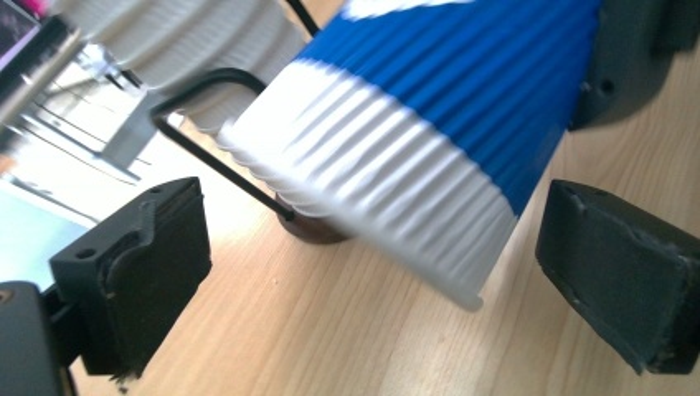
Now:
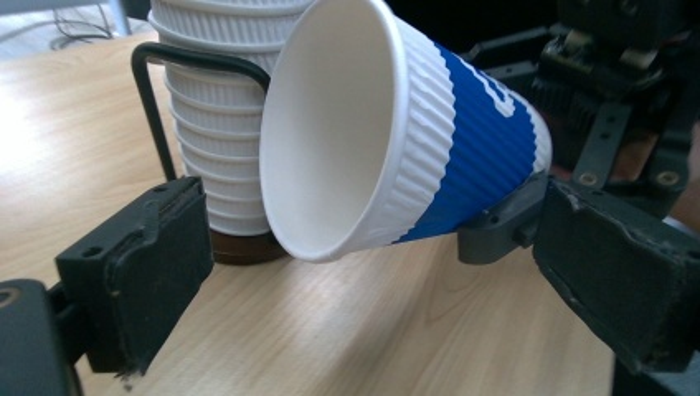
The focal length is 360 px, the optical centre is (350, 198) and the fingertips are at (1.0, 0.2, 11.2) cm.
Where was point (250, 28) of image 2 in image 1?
[195, 40]
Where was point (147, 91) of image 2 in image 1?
[185, 140]
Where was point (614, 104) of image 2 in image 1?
out of view
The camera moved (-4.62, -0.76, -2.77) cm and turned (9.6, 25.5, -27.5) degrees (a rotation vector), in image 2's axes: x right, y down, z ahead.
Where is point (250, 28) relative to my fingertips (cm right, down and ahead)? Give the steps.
Match in image 1: (195, 40)
Lens distortion: small
Corrected for the turn = (195, 40) rotated by (-9.6, -25.5, 27.5) degrees = (88, -32)
Disparity in x = 88 - 250 = -162 px
Pixels from centre = 88 - 350 = -262 px
Depth = (focal length * move right - pixels from centre * move ahead) / disparity = (360 * (-4.62) - (-262) * (-2.77)) / (-162) = (-1663.2 - 725.74) / (-162) = -2388.94 / (-162) = 14.7 cm
Right of the camera = (x - centre x) * depth / focal length = (250 - 350) * 14.7 / 360 = -4.1 cm
Down from the camera = (y - centre y) * depth / focal length = (28 - 198) * 14.7 / 360 = -6.9 cm
Offset = (right, down, depth) - fingertips = (-4.1, -6.9, 14.7) - (1.0, 0.2, 11.2) = (-5.1, -7.1, 3.5) cm
If I closed now, would that point be between the fingertips? no
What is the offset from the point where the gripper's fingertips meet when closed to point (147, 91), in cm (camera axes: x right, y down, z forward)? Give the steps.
Match in image 1: (185, 140)
Lens distortion: small
Corrected for the turn = (185, 140) rotated by (-9.6, -25.5, 27.5) degrees = (-4, 52)
Disparity in x = -4 - 147 = -151 px
Pixels from centre = -4 - 350 = -354 px
Depth = (focal length * move right - pixels from centre * move ahead) / disparity = (360 * (-4.62) - (-354) * (-2.77)) / (-151) = (-1663.2 - 980.58) / (-151) = -2643.78 / (-151) = 17.5 cm
Right of the camera = (x - centre x) * depth / focal length = (147 - 350) * 17.5 / 360 = -9.9 cm
Down from the camera = (y - centre y) * depth / focal length = (91 - 198) * 17.5 / 360 = -5.2 cm
Offset = (right, down, depth) - fingertips = (-9.9, -5.2, 17.5) - (1.0, 0.2, 11.2) = (-10.9, -5.4, 6.3) cm
If I closed now, would that point be between the fingertips? no
